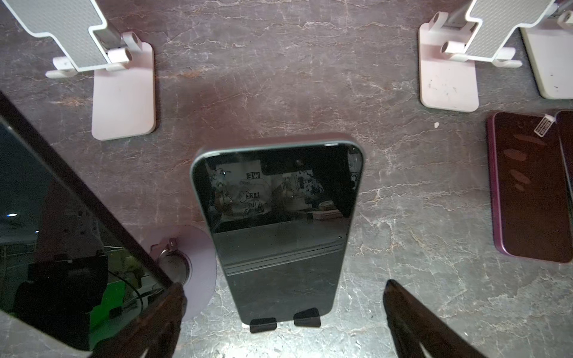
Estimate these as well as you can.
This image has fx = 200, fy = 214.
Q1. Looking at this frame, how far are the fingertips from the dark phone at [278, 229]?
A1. 2.7 centimeters

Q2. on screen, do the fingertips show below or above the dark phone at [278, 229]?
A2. below

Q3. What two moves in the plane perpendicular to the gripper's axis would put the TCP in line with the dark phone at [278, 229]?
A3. left 0.3 centimeters; up 2.2 centimeters

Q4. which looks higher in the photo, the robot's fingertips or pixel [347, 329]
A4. the robot's fingertips

